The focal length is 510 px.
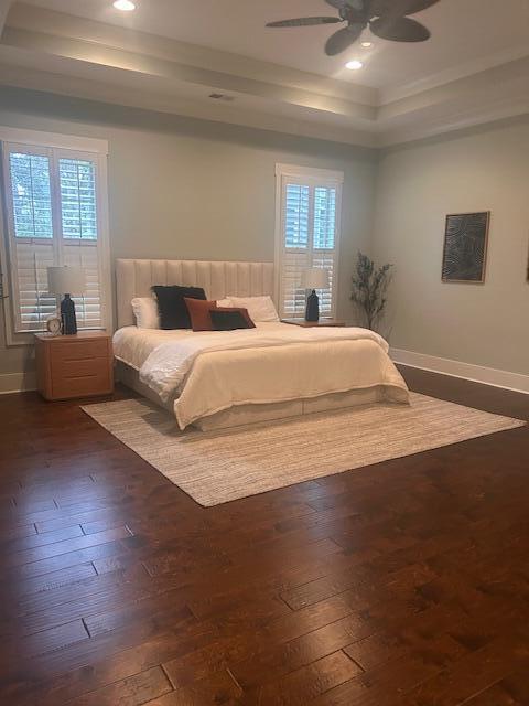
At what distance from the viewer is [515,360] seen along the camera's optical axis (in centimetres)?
554

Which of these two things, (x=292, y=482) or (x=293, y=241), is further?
(x=293, y=241)

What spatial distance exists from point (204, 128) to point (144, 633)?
5255 millimetres

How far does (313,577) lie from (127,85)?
470 centimetres

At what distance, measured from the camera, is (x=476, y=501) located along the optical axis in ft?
9.50

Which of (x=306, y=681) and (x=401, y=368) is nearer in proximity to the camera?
(x=306, y=681)

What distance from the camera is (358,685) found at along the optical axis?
1.61 metres

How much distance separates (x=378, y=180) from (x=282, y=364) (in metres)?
4.11

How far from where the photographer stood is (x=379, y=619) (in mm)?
1910

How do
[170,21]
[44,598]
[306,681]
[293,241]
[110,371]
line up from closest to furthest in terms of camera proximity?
[306,681], [44,598], [170,21], [110,371], [293,241]

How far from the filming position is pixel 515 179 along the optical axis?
17.7 ft

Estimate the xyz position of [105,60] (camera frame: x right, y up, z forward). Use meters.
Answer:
(-1.36, 2.51, 4.35)

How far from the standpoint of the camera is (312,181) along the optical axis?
6.54 meters

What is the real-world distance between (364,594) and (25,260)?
14.3ft

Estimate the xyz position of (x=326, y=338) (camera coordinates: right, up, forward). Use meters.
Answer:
(0.56, 0.13, 4.55)

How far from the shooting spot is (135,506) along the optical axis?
276cm

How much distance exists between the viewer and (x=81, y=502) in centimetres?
281

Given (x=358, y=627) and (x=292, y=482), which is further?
(x=292, y=482)

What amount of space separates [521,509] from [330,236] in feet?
15.6

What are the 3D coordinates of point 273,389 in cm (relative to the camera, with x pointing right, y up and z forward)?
(8, -30, 415)

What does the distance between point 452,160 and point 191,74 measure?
3.22m

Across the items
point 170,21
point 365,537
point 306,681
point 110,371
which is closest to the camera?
point 306,681

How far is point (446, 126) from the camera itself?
5910mm
